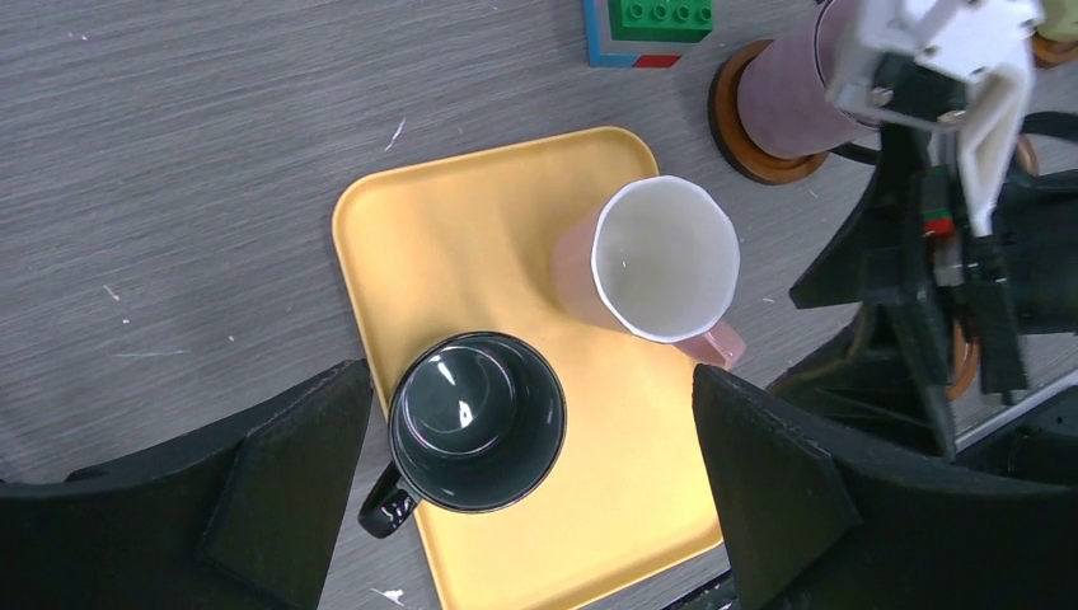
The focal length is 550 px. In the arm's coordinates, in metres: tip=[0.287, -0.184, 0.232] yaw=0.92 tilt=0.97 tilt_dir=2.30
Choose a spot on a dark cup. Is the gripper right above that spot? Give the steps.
Dark cup: at (477, 406)
Spot straight below the gripper: (446, 359)
Error right in the picture ≈ 0.020 m
Error up in the picture ≈ -0.029 m
Picture right, in the arm's axes = (cos(yaw), sin(yaw)) = (cos(0.92), sin(0.92)) = (0.606, 0.796)
Picture up, in the arm's axes = (-sin(yaw), cos(yaw)) = (-0.796, 0.606)
Move = error right × picture right + error up × picture up = 0.020 × (0.606, 0.796) + (-0.029) × (-0.796, 0.606) = (0.035, -0.002) m
Target = tip + move = (0.287, -0.184) + (0.035, -0.002) = (0.322, -0.186) m
Length of the move = √(0.035² + (-0.002)²) = 0.035 m
Lined up (within 0.02 m)? 0.035 ≥ 0.02, so no
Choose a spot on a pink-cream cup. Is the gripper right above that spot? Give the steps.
Pink-cream cup: at (645, 261)
Spot straight below the gripper: (446, 359)
Error right in the picture ≈ 0.124 m
Error up in the picture ≈ 0.064 m
Picture right, in the arm's axes = (cos(yaw), sin(yaw)) = (cos(0.92), sin(0.92)) = (0.606, 0.796)
Picture up, in the arm's axes = (-sin(yaw), cos(yaw)) = (-0.796, 0.606)
Move = error right × picture right + error up × picture up = 0.124 × (0.606, 0.796) + 0.064 × (-0.796, 0.606) = (0.024, 0.137) m
Target = tip + move = (0.287, -0.184) + (0.024, 0.137) = (0.311, -0.047) m
Length of the move = √(0.024² + 0.137²) = 0.139 m
Lined up (within 0.02 m)? 0.139 ≥ 0.02, so no
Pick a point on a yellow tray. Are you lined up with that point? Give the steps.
Yellow tray: at (450, 225)
Spot straight below the gripper: (446, 359)
Error right in the picture ≈ 0.003 m
Error up in the picture ≈ 0.087 m
Picture right, in the arm's axes = (cos(yaw), sin(yaw)) = (cos(0.92), sin(0.92)) = (0.606, 0.796)
Picture up, in the arm's axes = (-sin(yaw), cos(yaw)) = (-0.796, 0.606)
Move = error right × picture right + error up × picture up = 0.003 × (0.606, 0.796) + 0.087 × (-0.796, 0.606) = (-0.067, 0.055) m
Target = tip + move = (0.287, -0.184) + (-0.067, 0.055) = (0.220, -0.129) m
Length of the move = √((-0.067)² + 0.055²) = 0.087 m
Lined up (within 0.02 m)? 0.087 ≥ 0.02, so no
